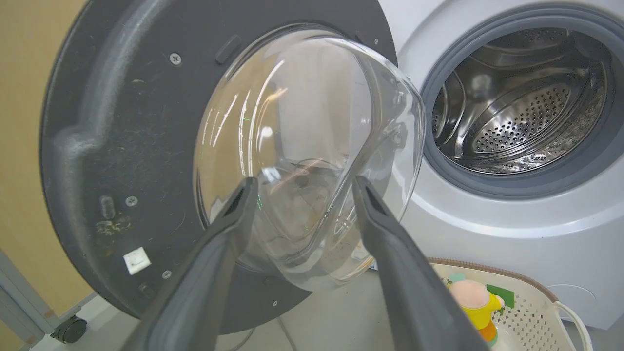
Prompt: how far apart point 446,103 and point 226,24
Report lengths in centimetres. Roughly is fine.
Response: 77 cm

Prompt: 30 cm: is point 226,24 farther than that from the camera? Reply YES or NO.
Response: NO

Prompt: Between point 431,161 and point 323,54, which is nearer the lens?
Response: Point 323,54

Prompt: For point 446,103 and point 224,21, whose distance to the camera is larger?
Response: Point 446,103

Prompt: Is point 570,88 nearer to the camera than point 358,149, or the other way round?
Response: Point 358,149

